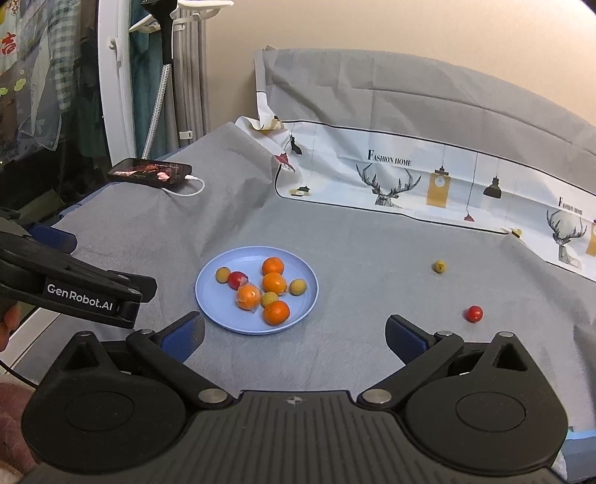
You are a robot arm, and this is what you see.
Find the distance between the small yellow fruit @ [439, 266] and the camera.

519 mm

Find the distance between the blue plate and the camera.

438 mm

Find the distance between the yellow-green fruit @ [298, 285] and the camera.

455 mm

